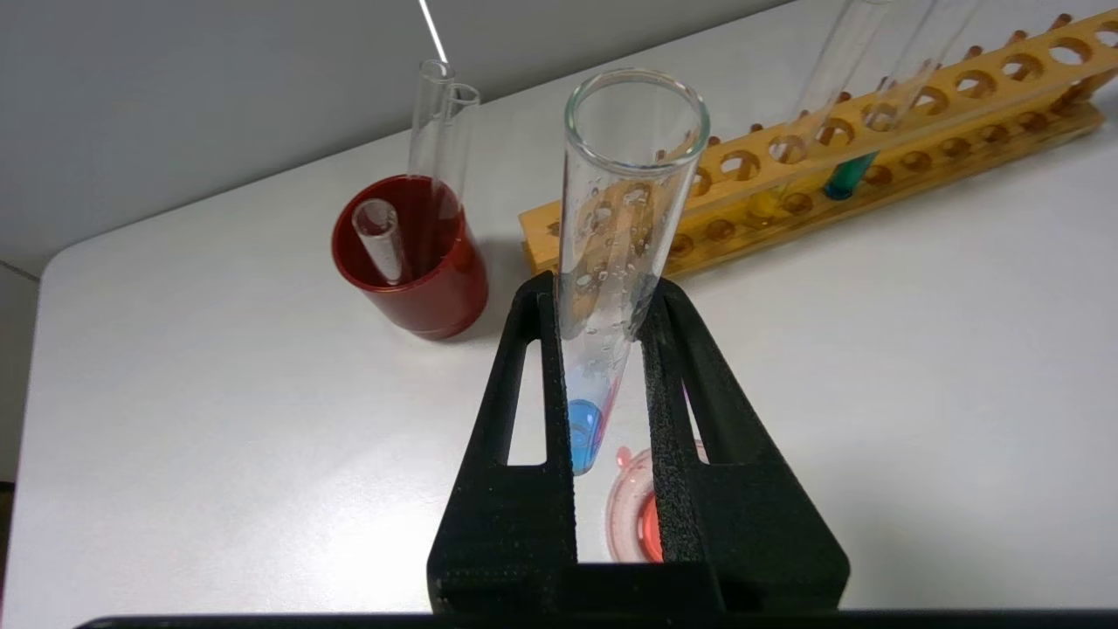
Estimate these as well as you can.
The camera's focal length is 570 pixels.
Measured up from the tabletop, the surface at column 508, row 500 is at 11 in.
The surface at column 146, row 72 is 5 in above the tabletop.
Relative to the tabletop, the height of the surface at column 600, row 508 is 0 in.
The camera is 14 in above the tabletop.
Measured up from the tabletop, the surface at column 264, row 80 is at 3 in.
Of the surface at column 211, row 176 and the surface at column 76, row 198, the surface at column 76, row 198 is higher.
